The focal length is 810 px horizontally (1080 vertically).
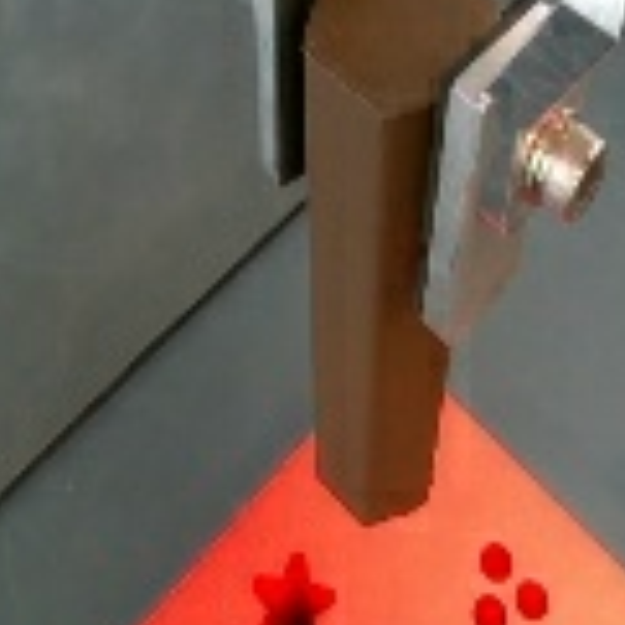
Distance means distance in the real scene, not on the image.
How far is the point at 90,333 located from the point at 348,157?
1.170 ft

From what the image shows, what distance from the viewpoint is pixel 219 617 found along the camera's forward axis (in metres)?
0.358

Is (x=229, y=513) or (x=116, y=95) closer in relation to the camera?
(x=229, y=513)

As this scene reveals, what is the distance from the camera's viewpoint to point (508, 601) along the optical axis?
1.175ft

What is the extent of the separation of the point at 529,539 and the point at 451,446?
5.0 centimetres

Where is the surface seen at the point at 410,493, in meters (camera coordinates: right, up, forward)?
(0.025, -0.034, 0.200)

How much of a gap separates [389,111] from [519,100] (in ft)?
0.066

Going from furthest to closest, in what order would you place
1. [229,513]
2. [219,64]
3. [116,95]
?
[219,64] → [116,95] → [229,513]

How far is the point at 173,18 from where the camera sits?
0.482 meters

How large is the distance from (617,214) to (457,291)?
44.1 cm

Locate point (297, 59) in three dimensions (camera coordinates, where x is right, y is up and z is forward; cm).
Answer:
(-0.3, 3.4, 14.6)

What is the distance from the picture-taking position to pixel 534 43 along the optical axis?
112 mm

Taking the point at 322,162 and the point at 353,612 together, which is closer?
the point at 322,162

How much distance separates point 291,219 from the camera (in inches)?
21.26

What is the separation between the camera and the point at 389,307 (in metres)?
0.149

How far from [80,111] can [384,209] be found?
0.358 metres

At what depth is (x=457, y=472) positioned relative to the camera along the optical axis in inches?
15.35

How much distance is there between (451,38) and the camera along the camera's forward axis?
0.132 meters

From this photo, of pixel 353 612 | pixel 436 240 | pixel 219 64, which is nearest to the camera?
pixel 436 240

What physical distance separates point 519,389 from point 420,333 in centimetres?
32.7

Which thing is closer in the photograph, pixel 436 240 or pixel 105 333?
pixel 436 240

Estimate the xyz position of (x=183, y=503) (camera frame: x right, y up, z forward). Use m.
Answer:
(-0.070, -0.079, 0.441)

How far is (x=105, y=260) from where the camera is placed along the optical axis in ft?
1.532
